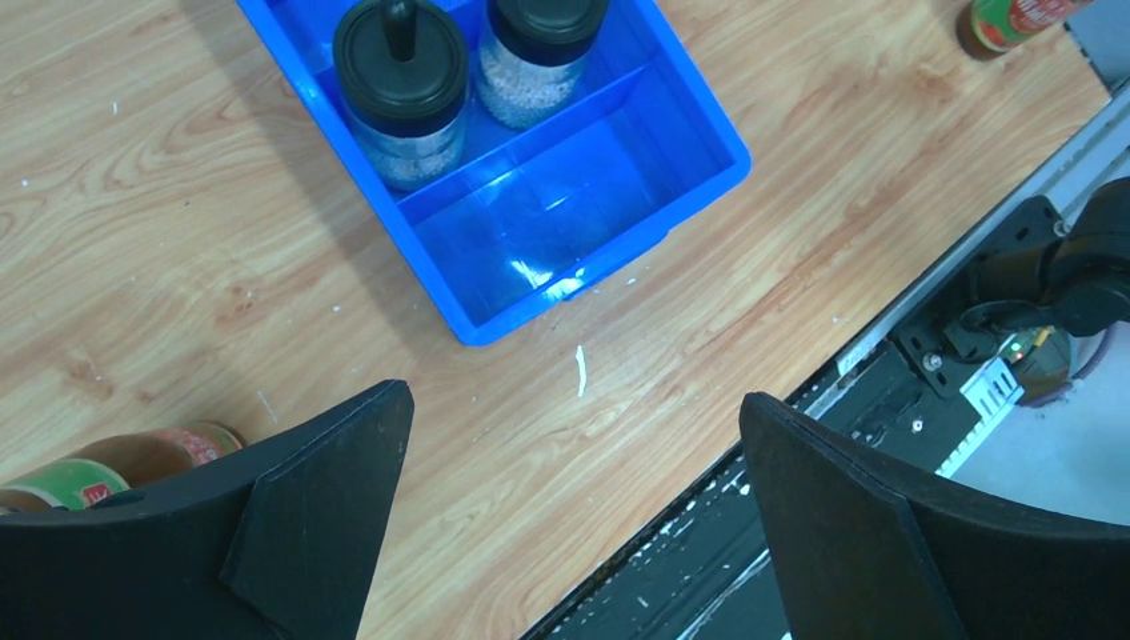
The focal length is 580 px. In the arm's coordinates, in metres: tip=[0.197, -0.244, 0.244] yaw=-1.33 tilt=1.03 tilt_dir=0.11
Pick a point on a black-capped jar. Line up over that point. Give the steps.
Black-capped jar: at (401, 56)
Going straight down, the gripper lands at: (500, 401)
Offset right in the picture: about -0.061 m
Offset up in the picture: about 0.152 m
Picture right, in the arm's axes = (cos(yaw), sin(yaw)) = (cos(-1.33), sin(-1.33)) = (0.238, -0.971)
Picture up, in the arm's axes = (-sin(yaw), cos(yaw)) = (0.971, 0.238)
Move = offset right * picture right + offset up * picture up = -0.061 * (0.238, -0.971) + 0.152 * (0.971, 0.238) = (0.133, 0.095) m
Goal = tip + move = (0.197, -0.244) + (0.133, 0.095) = (0.330, -0.149) m
Length of the move = sqrt(0.133^2 + 0.095^2) = 0.163 m
Lined up before moving (within 0.02 m)? 0.163 >= 0.02, so no
